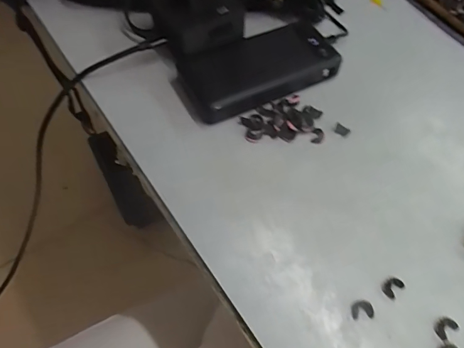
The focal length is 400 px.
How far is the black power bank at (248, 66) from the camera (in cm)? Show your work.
Edge pixels: (182, 99), (338, 52)
Actual size ≈ 16.3 cm
Size in pixels = sqrt((338 - 182)^2 + (99 - 52)^2) = 163 px
Distance = focal length * actual size / size in pixels = 400 * 16.3 / 163 = 40.0 cm
